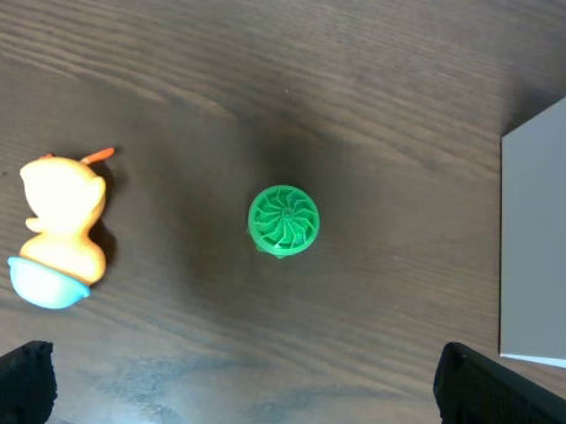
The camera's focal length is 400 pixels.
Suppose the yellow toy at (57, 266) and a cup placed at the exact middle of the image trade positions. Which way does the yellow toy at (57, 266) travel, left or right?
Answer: right
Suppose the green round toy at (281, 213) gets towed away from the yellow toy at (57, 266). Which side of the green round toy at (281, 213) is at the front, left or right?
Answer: right
